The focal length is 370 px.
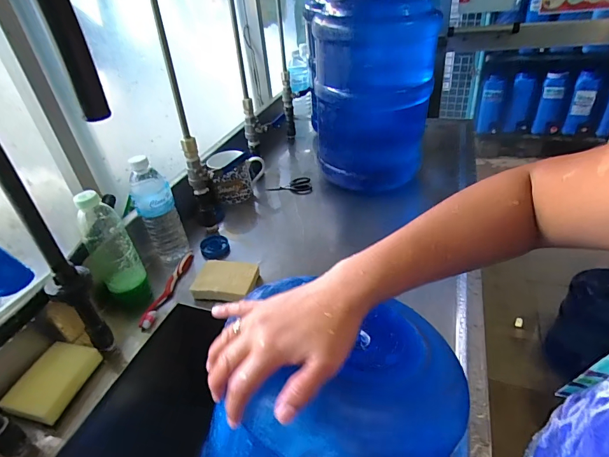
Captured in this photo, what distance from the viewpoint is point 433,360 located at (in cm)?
36.9

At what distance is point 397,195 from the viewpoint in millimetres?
839

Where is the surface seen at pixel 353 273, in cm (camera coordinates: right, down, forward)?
(4.2, 3.9, 31.9)

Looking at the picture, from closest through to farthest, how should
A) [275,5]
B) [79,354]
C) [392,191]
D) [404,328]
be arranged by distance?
1. [404,328]
2. [79,354]
3. [392,191]
4. [275,5]

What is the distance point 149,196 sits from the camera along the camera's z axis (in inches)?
24.88

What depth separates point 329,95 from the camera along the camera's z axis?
2.460 feet

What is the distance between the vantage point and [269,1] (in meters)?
1.048

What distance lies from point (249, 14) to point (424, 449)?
3.601 feet

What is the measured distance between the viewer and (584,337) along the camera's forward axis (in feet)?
4.122

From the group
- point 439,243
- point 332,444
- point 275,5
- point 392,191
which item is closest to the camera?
point 332,444

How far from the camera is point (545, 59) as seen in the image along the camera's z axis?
219.5 cm

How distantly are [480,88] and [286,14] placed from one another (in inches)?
65.44

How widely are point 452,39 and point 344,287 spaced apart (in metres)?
1.675

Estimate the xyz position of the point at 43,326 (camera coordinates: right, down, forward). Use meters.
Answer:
(-0.394, 0.148, 0.557)

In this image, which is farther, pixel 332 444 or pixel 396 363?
pixel 396 363

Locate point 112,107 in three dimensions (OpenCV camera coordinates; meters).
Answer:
(-0.379, -0.239, 0.729)

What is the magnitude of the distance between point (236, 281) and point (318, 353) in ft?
1.178

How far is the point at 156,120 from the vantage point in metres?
0.816

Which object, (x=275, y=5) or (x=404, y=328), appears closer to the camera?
(x=404, y=328)

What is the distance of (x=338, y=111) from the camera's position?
0.800 m

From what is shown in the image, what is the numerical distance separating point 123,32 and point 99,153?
22.8 centimetres

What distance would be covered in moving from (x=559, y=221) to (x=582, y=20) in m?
1.740

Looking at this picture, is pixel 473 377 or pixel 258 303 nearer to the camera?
pixel 258 303
